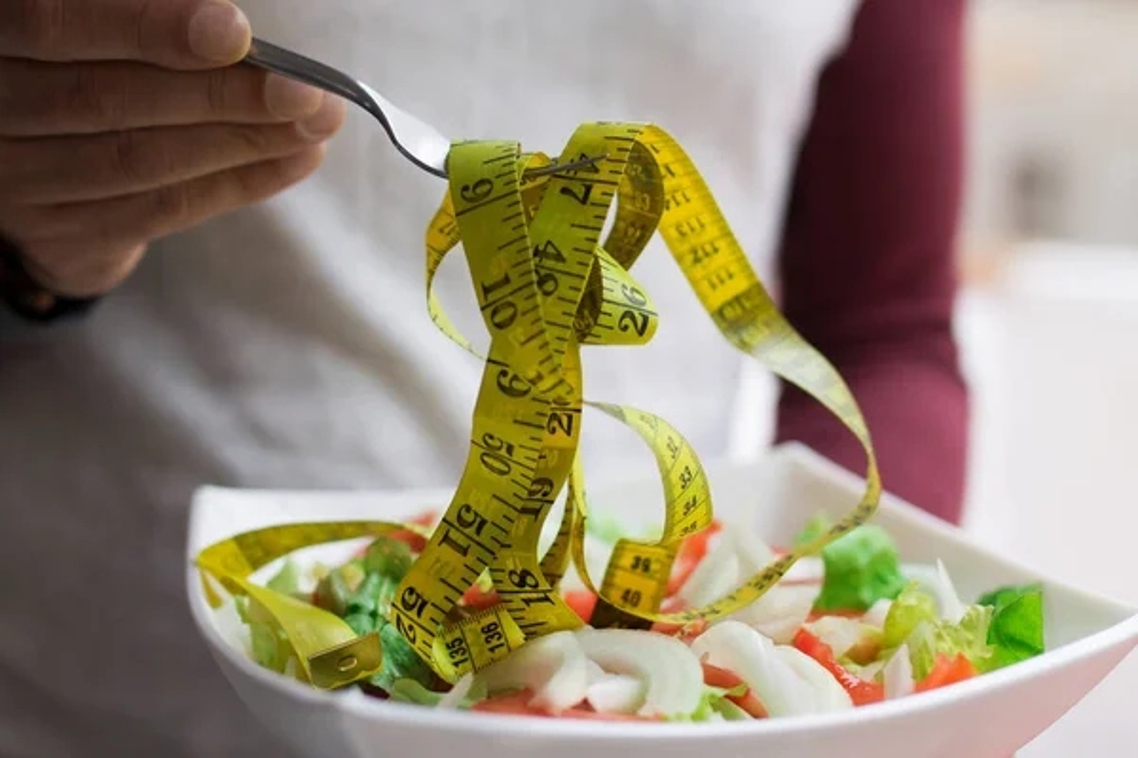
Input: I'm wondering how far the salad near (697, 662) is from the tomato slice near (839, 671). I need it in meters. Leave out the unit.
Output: 0.044
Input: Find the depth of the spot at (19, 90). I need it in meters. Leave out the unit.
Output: 0.612
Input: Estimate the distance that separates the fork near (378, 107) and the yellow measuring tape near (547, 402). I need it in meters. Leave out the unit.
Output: 0.101
